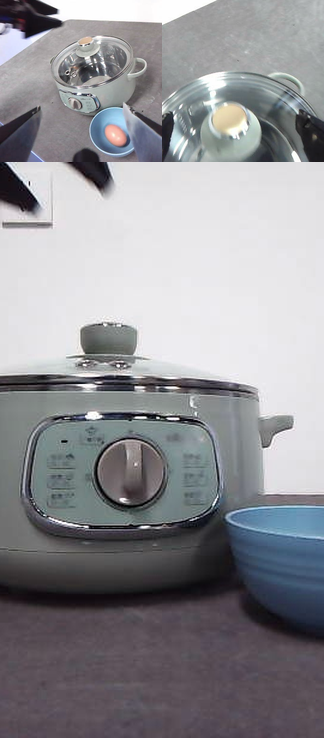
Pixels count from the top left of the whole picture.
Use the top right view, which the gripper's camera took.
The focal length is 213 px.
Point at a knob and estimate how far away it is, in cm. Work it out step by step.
Pixel: (230, 126)
Endpoints: (210, 114), (252, 153)
Size in the image = sqrt((252 - 210)**2 + (153 - 114)**2) = 57 px
Actual size ~ 6.4 cm
Distance = focal length * actual size / size in the image = 213 * 6.4 / 57 = 23.9 cm
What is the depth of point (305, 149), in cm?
12.1
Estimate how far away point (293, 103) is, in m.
0.322
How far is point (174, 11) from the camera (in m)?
0.693
